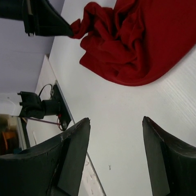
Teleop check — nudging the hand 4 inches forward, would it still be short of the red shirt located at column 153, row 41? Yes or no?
yes
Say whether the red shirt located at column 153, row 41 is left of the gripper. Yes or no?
no
